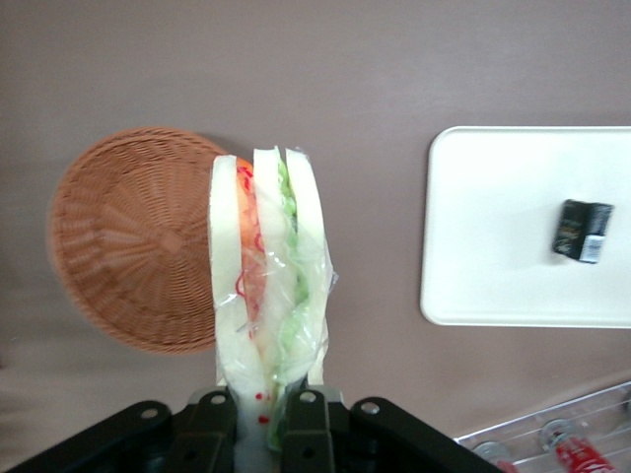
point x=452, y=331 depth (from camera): 54 cm
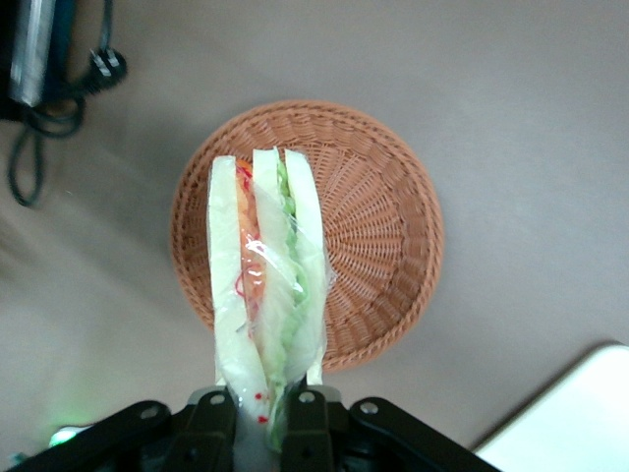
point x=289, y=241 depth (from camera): 16 cm
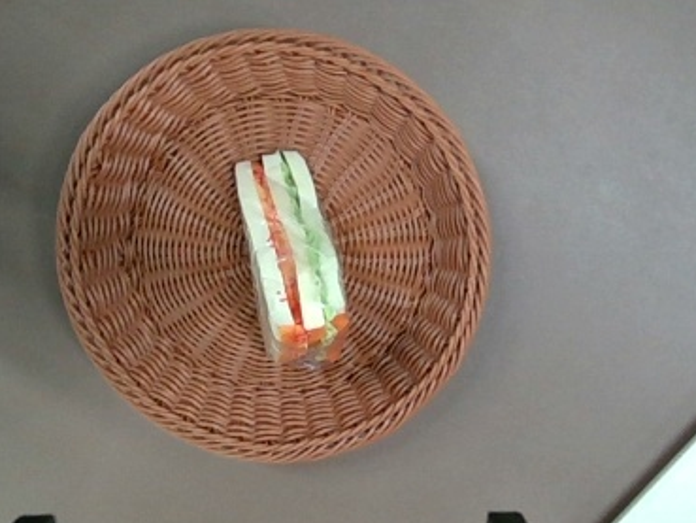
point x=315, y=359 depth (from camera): 53 cm
